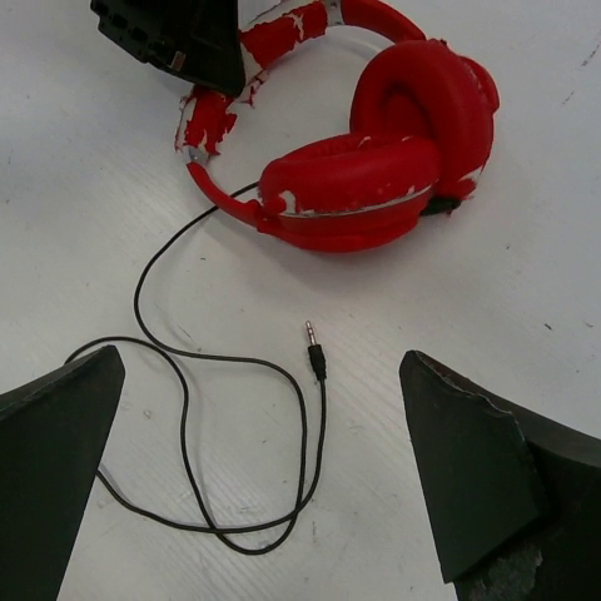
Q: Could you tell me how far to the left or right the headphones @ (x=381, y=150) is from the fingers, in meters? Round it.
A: 0.05 right
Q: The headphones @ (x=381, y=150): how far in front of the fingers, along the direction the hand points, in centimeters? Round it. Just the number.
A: 12
